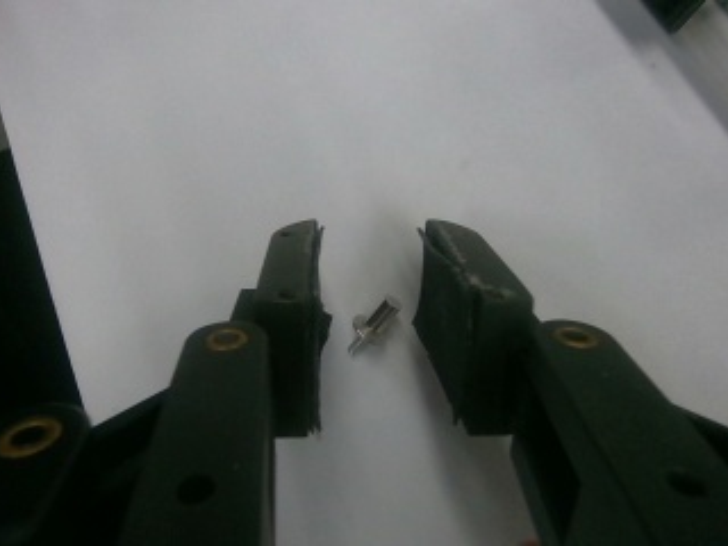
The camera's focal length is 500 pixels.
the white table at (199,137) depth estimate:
138 millimetres
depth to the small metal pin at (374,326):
113 millimetres
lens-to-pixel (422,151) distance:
125 millimetres
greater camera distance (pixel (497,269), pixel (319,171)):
pixel (319,171)
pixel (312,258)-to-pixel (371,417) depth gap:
22 millimetres
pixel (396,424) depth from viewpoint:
114 millimetres
